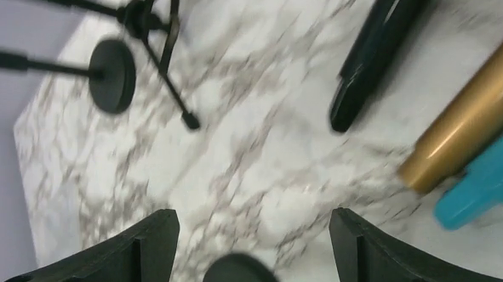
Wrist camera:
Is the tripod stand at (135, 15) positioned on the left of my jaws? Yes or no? Yes.
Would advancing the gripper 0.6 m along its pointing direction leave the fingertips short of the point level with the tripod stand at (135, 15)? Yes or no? No.
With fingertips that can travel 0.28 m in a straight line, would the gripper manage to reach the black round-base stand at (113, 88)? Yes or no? No.
